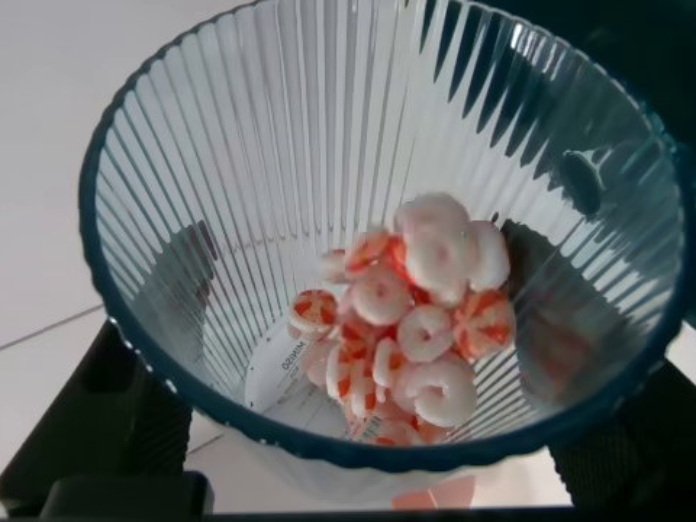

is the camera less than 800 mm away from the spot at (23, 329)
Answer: Yes
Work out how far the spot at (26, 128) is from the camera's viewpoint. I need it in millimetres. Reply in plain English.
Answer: About 352 mm from the camera.
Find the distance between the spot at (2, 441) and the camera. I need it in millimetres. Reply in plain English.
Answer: Around 549 mm.
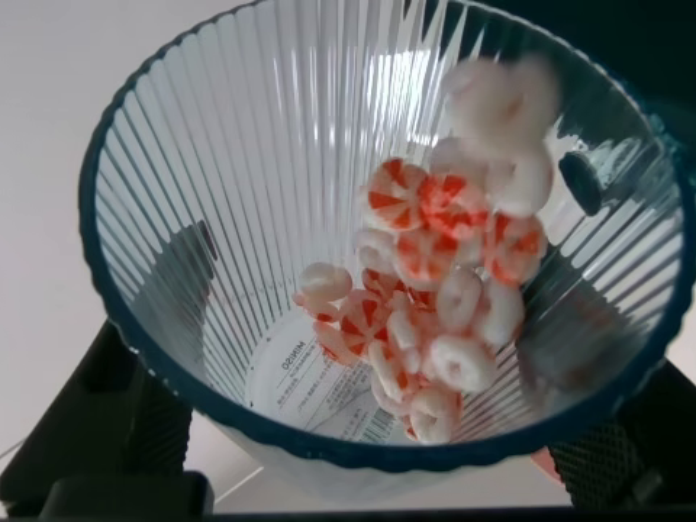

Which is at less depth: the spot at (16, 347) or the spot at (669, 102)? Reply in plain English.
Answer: I'd say the spot at (669, 102).
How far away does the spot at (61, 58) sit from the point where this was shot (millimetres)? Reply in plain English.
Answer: About 313 mm.
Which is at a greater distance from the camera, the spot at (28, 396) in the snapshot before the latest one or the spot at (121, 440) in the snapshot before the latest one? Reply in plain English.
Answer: The farther one is the spot at (28, 396) in the snapshot before the latest one.
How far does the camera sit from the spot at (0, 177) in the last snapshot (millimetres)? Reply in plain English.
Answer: The spot at (0, 177) in the last snapshot sits about 327 mm away.
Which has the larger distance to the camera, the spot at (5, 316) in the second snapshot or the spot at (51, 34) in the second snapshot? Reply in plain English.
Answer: The farther one is the spot at (5, 316) in the second snapshot.
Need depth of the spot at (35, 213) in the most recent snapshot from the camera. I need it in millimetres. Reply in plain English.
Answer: It's about 349 mm away.
